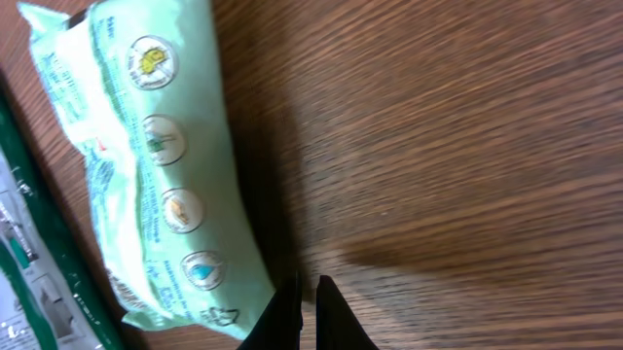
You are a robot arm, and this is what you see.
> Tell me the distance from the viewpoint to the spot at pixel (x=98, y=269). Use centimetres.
17.0 centimetres
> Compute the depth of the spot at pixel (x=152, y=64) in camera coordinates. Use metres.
0.076 metres
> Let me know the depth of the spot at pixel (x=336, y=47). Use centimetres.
9.0 centimetres
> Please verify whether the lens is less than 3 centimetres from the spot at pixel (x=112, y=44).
no
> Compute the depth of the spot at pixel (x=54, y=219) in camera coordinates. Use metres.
0.167 metres
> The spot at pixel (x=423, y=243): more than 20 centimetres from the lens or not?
no
